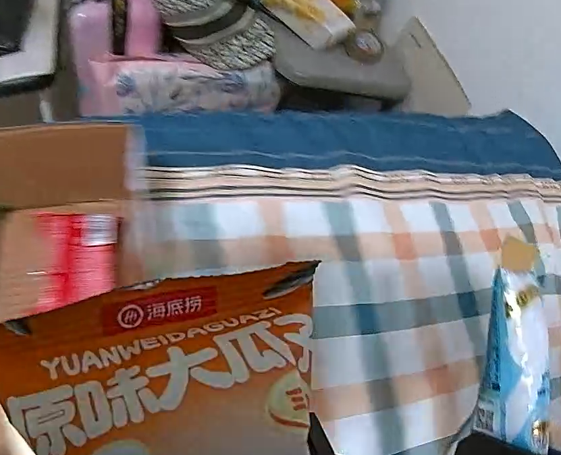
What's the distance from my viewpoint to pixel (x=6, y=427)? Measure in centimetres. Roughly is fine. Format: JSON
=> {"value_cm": 24}
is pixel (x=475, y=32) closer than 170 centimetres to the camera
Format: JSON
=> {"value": true}
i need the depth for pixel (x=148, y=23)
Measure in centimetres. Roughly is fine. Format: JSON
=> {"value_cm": 91}
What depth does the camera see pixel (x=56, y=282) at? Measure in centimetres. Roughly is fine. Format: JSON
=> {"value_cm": 27}
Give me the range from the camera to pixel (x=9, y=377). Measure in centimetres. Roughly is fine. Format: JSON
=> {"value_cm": 6}
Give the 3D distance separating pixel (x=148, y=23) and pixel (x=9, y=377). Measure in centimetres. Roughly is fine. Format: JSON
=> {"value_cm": 104}
